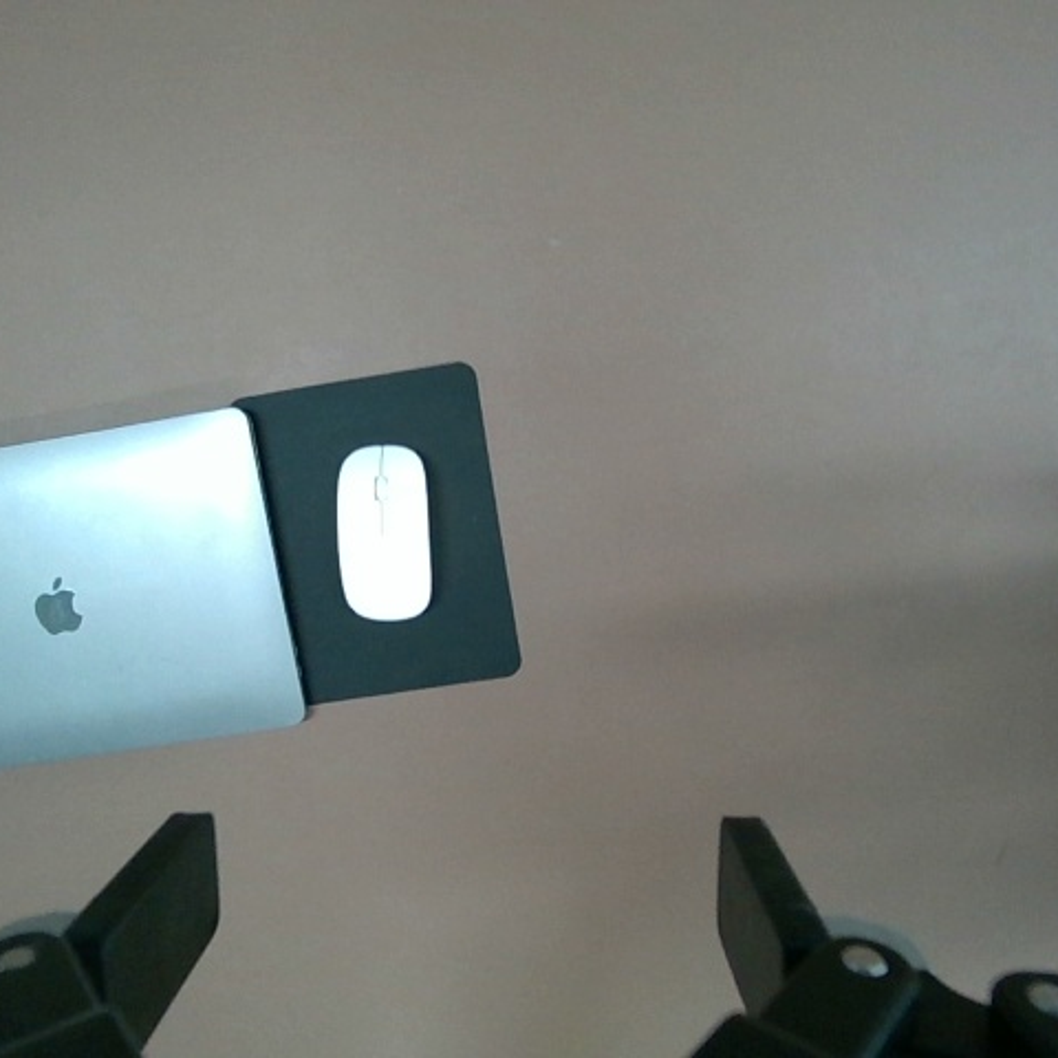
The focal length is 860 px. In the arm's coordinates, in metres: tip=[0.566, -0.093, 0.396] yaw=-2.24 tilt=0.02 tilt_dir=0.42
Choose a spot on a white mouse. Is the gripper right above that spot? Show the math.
White mouse: pixel (384, 508)
Going straight down, the gripper lands at: (519, 586)
Error right in the picture ≈ -0.083 m
Error up in the picture ≈ 0.054 m
Picture right, in the arm's axes = (cos(yaw), sin(yaw)) = (cos(-2.24), sin(-2.24)) = (-0.620, -0.784)
Picture up, in the arm's axes = (-sin(yaw), cos(yaw)) = (0.784, -0.620)
Move = error right * picture right + error up * picture up = -0.083 * (-0.620, -0.784) + 0.054 * (0.784, -0.620) = (0.094, 0.032) m
Goal = tip + move = (0.566, -0.093) + (0.094, 0.032) = (0.660, -0.061) m
Length of the move = sqrt(0.094^2 + 0.032^2) = 0.099 m
Lined up (within 0.02 m)? 0.099 >= 0.02, so no
